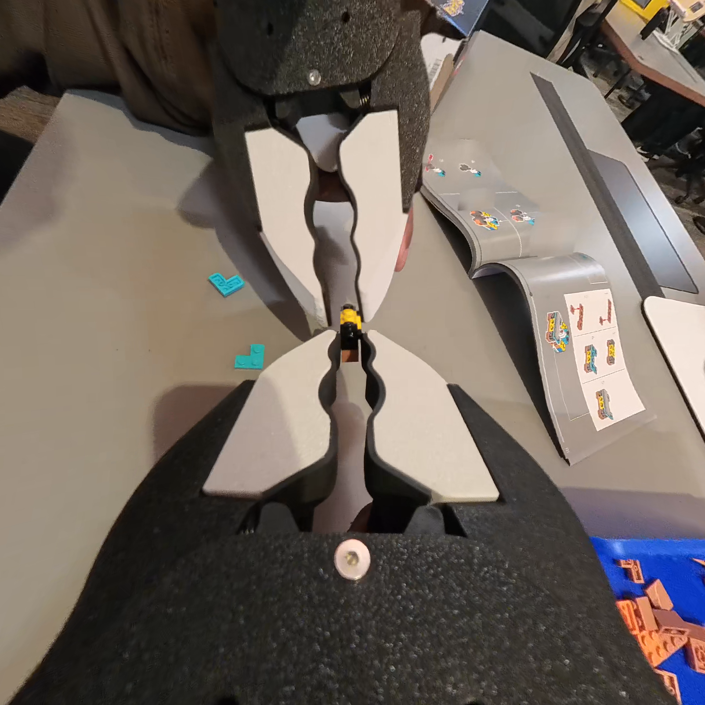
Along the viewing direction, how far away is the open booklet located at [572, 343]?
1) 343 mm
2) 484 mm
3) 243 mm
3
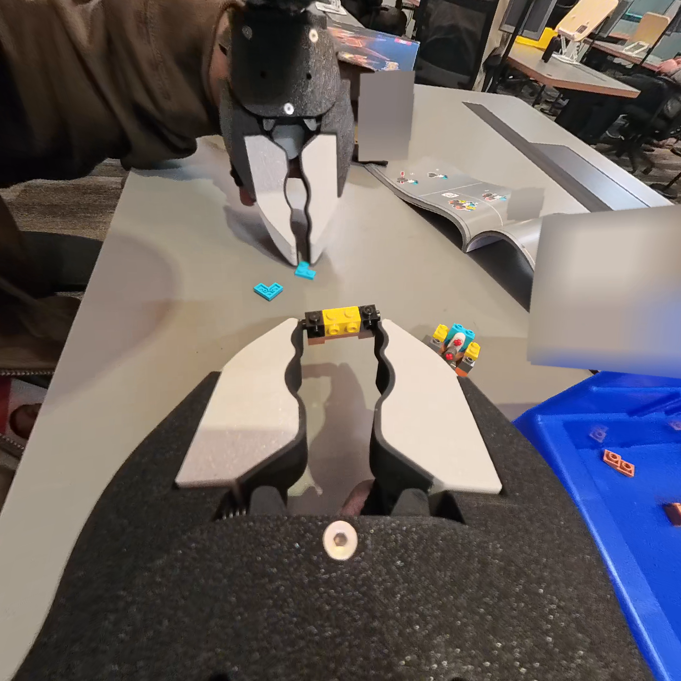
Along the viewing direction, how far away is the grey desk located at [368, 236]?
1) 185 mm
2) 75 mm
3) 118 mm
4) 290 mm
4
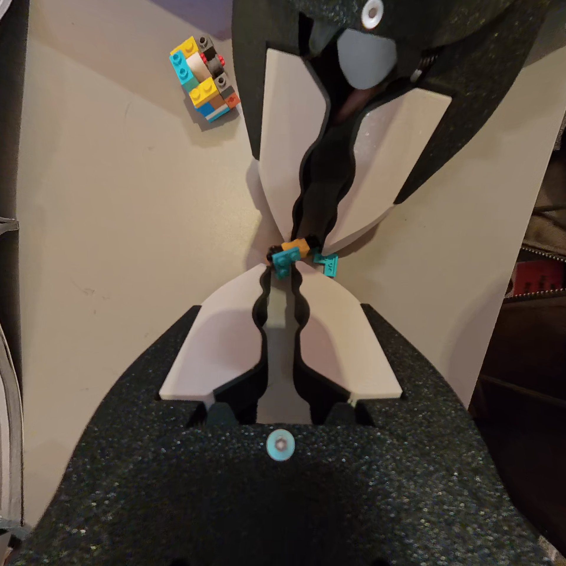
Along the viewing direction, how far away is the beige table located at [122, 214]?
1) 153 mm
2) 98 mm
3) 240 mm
1
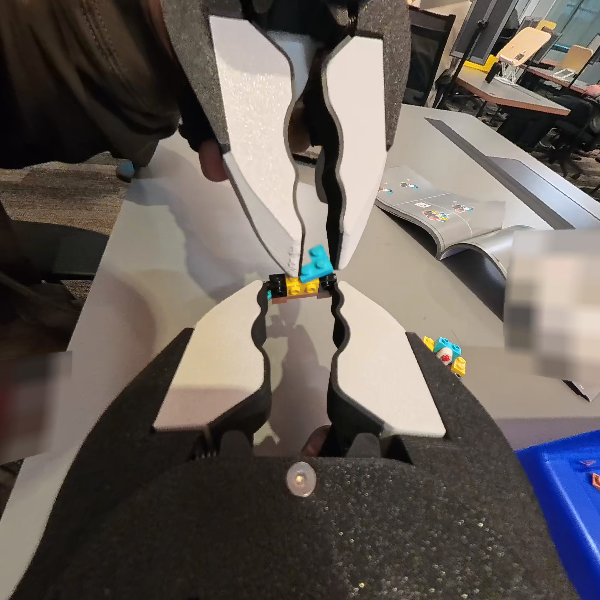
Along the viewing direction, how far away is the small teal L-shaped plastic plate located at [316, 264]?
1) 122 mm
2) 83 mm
1
